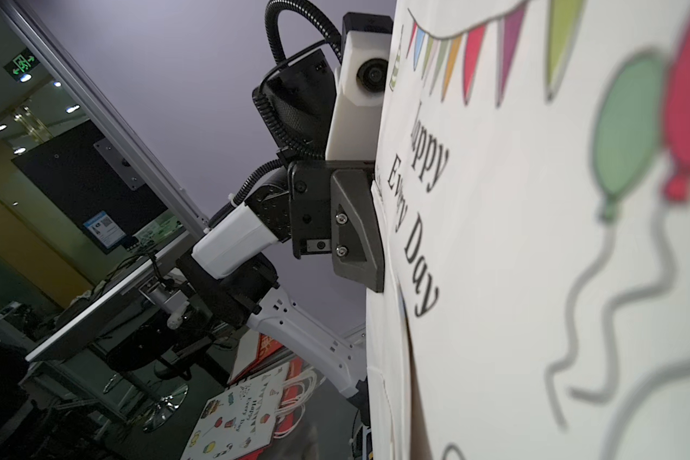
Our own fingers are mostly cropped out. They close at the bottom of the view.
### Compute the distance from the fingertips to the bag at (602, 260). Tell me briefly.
76 millimetres.

